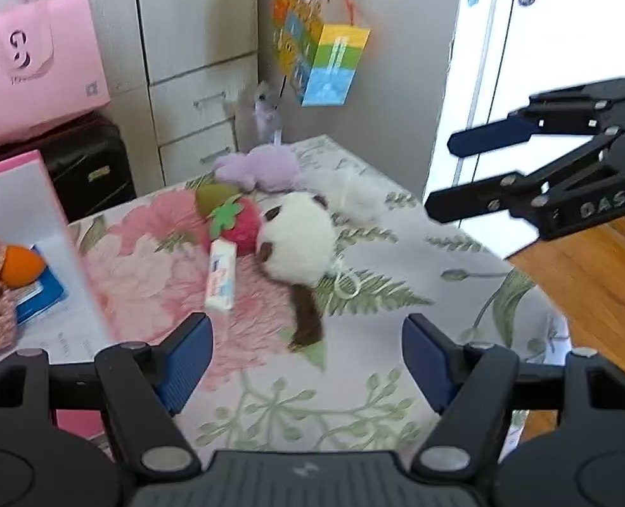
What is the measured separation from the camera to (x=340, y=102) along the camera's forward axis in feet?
3.282

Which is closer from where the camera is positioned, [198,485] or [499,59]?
[198,485]

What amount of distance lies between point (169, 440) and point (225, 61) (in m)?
1.293

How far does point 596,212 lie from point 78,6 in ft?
3.187

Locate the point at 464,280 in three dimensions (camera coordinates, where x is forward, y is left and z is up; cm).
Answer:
(46.3, -15.4, -2.9)

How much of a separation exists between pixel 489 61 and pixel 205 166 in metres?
0.892

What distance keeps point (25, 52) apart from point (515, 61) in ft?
3.253

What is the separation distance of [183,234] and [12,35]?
0.646 metres

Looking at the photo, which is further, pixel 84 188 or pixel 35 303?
pixel 84 188

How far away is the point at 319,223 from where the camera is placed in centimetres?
42.2

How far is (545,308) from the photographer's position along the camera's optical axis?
44.2cm

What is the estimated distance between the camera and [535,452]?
0.061m

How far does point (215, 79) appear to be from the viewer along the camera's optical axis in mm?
1228

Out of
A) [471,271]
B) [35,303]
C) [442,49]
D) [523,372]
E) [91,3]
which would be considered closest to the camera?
[523,372]

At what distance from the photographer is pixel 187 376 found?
11.6cm

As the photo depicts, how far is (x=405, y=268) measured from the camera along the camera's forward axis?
474 mm

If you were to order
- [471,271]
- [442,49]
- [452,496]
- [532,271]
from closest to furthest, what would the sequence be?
[452,496] < [471,271] < [442,49] < [532,271]

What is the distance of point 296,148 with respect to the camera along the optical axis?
63.8cm

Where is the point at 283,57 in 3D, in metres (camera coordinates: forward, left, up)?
(1.015, 0.067, 0.447)

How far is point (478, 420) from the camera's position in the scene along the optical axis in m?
0.071

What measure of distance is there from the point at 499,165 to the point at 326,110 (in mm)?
442

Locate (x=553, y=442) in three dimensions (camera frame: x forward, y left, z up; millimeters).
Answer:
(62, -37, -30)

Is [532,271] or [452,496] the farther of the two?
[532,271]
